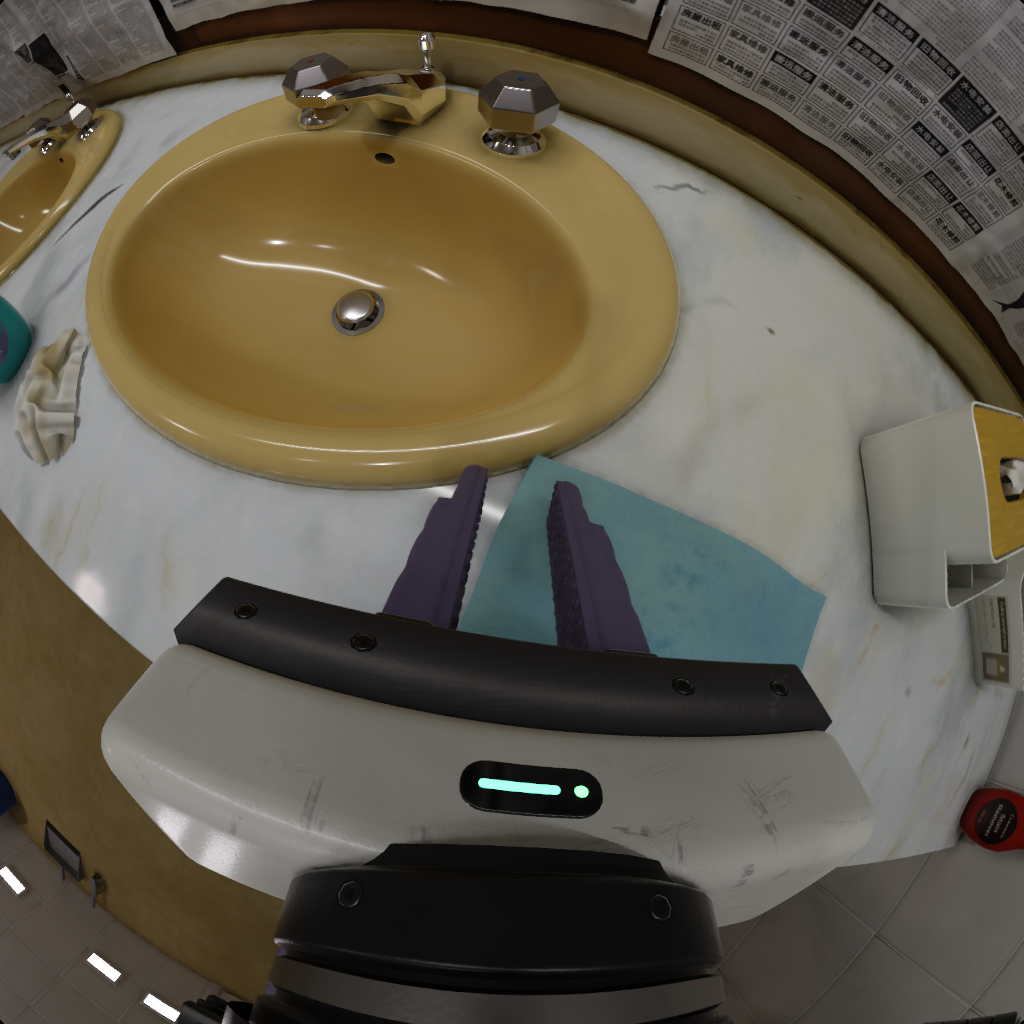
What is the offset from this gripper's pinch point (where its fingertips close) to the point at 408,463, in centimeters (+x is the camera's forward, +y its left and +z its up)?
(1.7, 5.8, 1.8)

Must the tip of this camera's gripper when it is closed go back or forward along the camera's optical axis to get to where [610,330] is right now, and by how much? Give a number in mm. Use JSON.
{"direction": "forward", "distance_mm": 39}

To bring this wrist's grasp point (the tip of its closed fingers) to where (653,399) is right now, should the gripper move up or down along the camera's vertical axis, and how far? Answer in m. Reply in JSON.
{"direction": "up", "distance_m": 0.063}

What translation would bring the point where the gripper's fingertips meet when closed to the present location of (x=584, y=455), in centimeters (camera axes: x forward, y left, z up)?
(4.1, -3.9, 2.6)

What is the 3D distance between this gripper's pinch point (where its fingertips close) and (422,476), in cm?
5.7

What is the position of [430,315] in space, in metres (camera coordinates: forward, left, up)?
(0.373, 0.076, 0.184)

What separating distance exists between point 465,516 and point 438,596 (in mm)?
48

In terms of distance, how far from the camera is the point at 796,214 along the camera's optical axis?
0.280 m

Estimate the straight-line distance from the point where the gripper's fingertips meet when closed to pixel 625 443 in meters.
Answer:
0.086

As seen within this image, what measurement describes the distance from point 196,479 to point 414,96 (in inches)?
12.76

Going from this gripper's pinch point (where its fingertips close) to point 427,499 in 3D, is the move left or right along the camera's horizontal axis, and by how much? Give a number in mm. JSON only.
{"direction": "left", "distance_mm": 50}

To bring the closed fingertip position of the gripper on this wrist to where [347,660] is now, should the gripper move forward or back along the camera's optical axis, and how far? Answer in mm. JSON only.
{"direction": "back", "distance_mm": 143}

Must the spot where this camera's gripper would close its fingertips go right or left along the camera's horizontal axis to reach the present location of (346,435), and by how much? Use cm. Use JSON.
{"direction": "left", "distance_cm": 9.4}

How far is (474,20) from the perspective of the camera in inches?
8.02

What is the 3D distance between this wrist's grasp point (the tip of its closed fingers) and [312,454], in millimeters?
115

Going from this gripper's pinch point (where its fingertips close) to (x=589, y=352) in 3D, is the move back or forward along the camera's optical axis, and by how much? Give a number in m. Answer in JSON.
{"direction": "forward", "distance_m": 0.037}

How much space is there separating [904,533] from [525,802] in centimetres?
33.9

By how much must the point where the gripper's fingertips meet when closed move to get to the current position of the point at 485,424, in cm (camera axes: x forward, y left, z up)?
(2.3, 1.7, 4.0)

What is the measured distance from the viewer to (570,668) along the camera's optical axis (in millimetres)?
74

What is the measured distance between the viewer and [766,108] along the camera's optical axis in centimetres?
20.0
